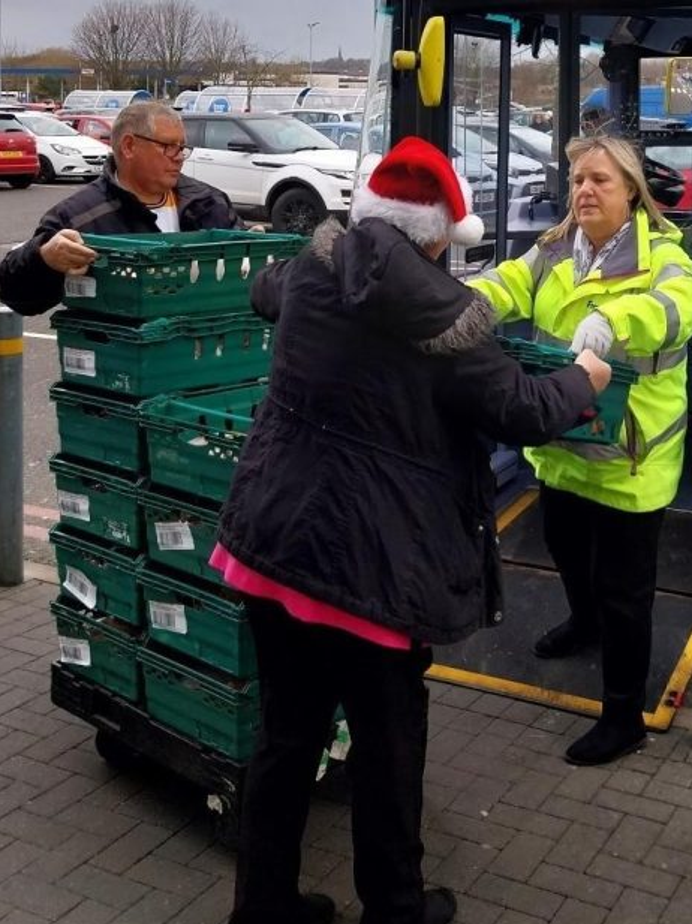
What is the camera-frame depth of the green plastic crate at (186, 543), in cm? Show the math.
Edges: (141, 492), (219, 584)
Actual size parallel to the image plane ≈ 33.2 cm
Size in the image = sqrt((219 - 141)^2 + (584 - 492)^2) = 121 px
Focal length ≈ 1440 px
Distance from the camera = focal length * actual size / size in the image = 1440 * 33.2 / 121 = 395.1 cm
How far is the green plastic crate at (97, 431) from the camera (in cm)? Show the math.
Edges: (51, 387), (142, 474)
Actual size parallel to the image plane ≈ 37.0 cm
Size in the image = sqrt((142 - 51)^2 + (474 - 387)^2) = 126 px
Distance from the camera = focal length * actual size / size in the image = 1440 * 37.0 / 126 = 422.9 cm
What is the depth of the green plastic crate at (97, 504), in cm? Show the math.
Edges: (50, 460), (144, 550)
Actual size parallel to the image plane ≈ 38.6 cm
Size in the image = sqrt((144 - 50)^2 + (550 - 460)^2) = 130 px
Distance from the camera = focal length * actual size / size in the image = 1440 * 38.6 / 130 = 427.6 cm
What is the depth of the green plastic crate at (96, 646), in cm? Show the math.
Edges: (51, 603), (141, 704)
Actual size parallel to the image plane ≈ 40.5 cm
Size in the image = sqrt((141 - 51)^2 + (704 - 603)^2) = 135 px
Distance from the camera = focal length * actual size / size in the image = 1440 * 40.5 / 135 = 432.0 cm
